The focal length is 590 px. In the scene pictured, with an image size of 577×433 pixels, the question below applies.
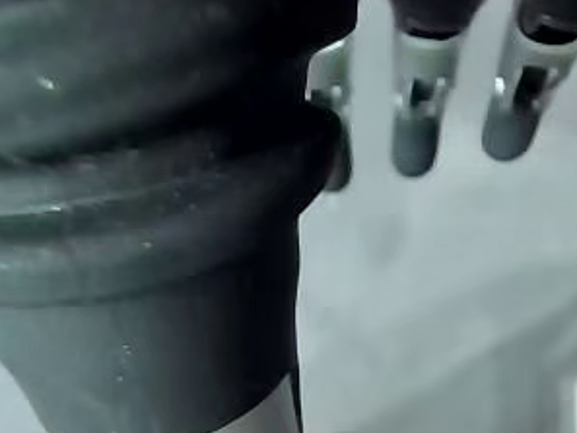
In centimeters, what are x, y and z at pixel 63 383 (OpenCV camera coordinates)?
(-2.3, 1.8, 6.5)

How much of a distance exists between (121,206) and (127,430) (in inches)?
1.04

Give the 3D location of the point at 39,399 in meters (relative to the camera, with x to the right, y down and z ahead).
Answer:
(-0.027, 0.020, 0.068)

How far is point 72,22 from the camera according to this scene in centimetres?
4.9

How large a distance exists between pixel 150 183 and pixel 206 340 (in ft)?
0.06

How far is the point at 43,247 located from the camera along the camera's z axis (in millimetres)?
56

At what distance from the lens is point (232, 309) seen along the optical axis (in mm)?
64

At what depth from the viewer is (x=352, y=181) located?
228mm

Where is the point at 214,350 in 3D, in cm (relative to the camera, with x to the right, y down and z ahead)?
(-0.8, 1.4, 6.5)

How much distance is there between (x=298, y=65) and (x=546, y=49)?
92 mm

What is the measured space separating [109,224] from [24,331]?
1.6 centimetres

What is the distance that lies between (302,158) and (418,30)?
0.08 m

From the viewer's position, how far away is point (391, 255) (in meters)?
0.25

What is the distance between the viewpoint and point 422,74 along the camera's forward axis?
6.04 inches

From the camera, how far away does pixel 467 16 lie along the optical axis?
0.12 meters

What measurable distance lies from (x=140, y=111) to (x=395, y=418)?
0.25 meters

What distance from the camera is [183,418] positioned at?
6.7 centimetres

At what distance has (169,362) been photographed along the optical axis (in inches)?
2.50
